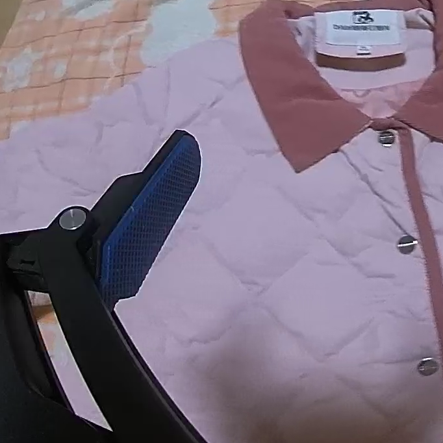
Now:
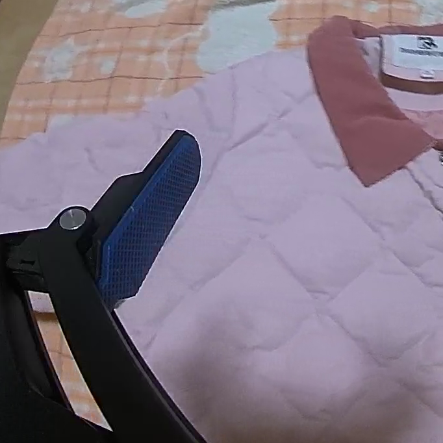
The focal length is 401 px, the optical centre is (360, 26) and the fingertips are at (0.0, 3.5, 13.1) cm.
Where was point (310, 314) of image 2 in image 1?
[244, 306]
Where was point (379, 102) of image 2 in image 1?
[310, 83]
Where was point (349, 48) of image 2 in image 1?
[281, 29]
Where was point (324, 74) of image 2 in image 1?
[254, 58]
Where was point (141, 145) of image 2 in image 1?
[83, 143]
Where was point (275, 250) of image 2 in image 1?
[207, 241]
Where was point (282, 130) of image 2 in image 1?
[213, 118]
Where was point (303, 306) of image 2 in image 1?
[237, 298]
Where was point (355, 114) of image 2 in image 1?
[286, 97]
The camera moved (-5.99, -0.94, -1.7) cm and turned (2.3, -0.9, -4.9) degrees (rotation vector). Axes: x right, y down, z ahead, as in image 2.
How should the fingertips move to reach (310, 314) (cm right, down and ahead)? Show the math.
Match in image 1: (244, 306)
Lens distortion: too large to triangulate
Depth ≈ 23.3 cm
Right of the camera ≈ -3.6 cm
Down from the camera ≈ 20.8 cm
Offset = (right, down, depth) − fingertips = (-3.6, 20.8, 23.3) − (0.0, 3.5, 13.1) = (-3.6, 17.3, 10.2) cm
Between the fingers? no
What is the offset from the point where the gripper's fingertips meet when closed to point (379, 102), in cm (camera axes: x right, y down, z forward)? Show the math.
Match in image 1: (310, 83)
Lens distortion: small
Without the rotation = (310, 83) rotated by (-2.3, 0.9, 4.9) degrees = (311, 95)
Disparity in x = 311 − 379 = -68 px
Pixels from centre = 311 − 360 = -49 px
Depth = (focal length × move right − pixels from centre × move ahead) ÷ disparity = (401 × (-5.99) − (-49) × (-1.7)) ÷ (-68) = (-2401.99 − 83.3) ÷ (-68) = -2485.29 ÷ (-68) = 36.5 cm
Right of the camera = (x − centre x) × depth ÷ focal length = (379 − 360) × 36.5 ÷ 401 = 1.7 cm
Down from the camera = (y − centre y) × depth ÷ focal length = (102 − 26) × 36.5 ÷ 401 = 6.9 cm
Offset = (right, down, depth) − fingertips = (1.7, 6.9, 36.5) − (0.0, 3.5, 13.1) = (1.7, 3.4, 23.4) cm
Between the fingers? no
